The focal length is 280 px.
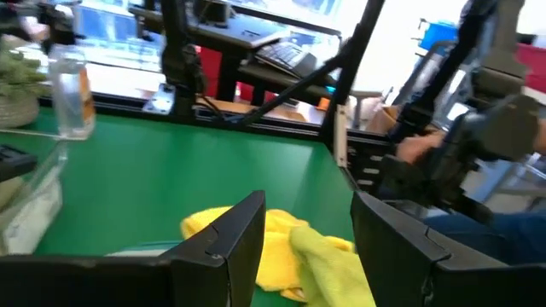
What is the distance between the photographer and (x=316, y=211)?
488 millimetres

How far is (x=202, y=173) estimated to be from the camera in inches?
19.77

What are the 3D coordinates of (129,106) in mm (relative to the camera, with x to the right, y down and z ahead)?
(-327, -112, 614)

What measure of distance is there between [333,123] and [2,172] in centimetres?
59.7

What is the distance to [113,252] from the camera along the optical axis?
0.332 m

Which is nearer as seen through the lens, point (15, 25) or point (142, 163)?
point (15, 25)

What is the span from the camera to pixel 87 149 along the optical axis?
0.482m

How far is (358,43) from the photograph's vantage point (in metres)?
0.596

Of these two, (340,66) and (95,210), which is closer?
(95,210)

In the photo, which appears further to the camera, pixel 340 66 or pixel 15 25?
pixel 340 66

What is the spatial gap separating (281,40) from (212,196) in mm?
985

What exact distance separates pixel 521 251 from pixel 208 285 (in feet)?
2.593

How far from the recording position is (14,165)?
25.8 centimetres

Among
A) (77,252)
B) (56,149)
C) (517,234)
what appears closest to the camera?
(77,252)

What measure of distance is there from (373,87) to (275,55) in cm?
74.1

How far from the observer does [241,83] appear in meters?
0.989

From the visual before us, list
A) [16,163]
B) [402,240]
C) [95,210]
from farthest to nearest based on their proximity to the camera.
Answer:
[95,210], [16,163], [402,240]

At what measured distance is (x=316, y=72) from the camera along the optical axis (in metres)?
0.629

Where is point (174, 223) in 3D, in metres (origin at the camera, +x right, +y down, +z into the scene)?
(-0.144, 0.096, 0.391)

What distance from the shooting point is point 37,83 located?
47.1cm

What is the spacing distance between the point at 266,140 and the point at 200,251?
0.607 metres

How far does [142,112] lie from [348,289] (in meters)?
0.544

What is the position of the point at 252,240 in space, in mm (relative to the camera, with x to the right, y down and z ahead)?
(-7, 25, 82)
